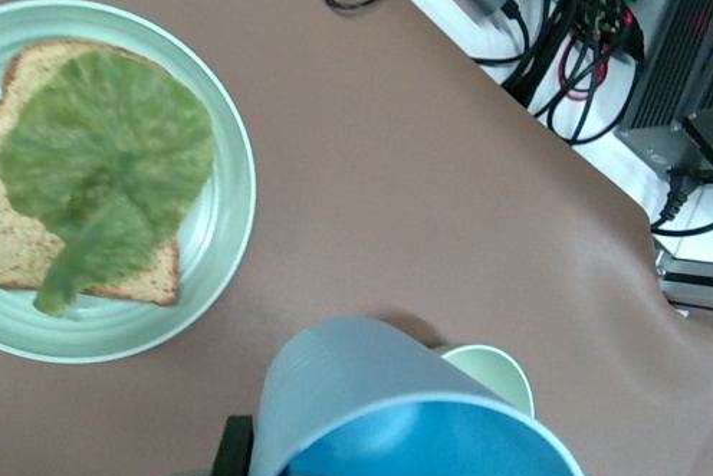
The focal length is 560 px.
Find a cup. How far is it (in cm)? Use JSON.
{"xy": [362, 410], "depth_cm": 11.6}
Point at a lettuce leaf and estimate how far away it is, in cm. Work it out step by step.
Position in the image: (107, 156)
Edge pixels: (23, 109), (159, 244)
Apparent span = √((159 − 23)² + (244 − 109)²) = 192 px
True span ≈ 9.9 cm
Depth = focal length × true span ÷ apparent span = 560 × 9.9 ÷ 192 = 28.9 cm
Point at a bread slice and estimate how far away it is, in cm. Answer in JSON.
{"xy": [15, 249], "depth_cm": 29.7}
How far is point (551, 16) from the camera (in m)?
0.483
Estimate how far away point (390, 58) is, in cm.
41.2
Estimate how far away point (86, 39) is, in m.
0.309
